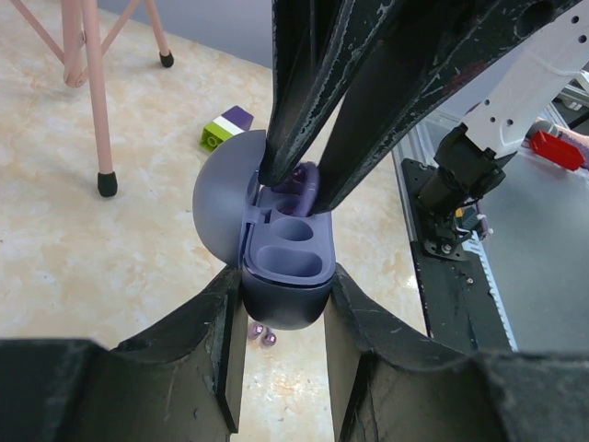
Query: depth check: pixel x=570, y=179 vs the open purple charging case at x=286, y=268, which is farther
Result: pixel x=570, y=179
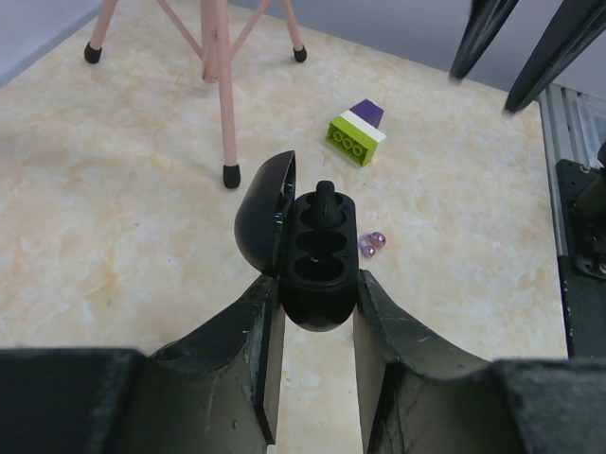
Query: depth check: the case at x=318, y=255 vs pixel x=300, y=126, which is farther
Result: pixel x=300, y=126
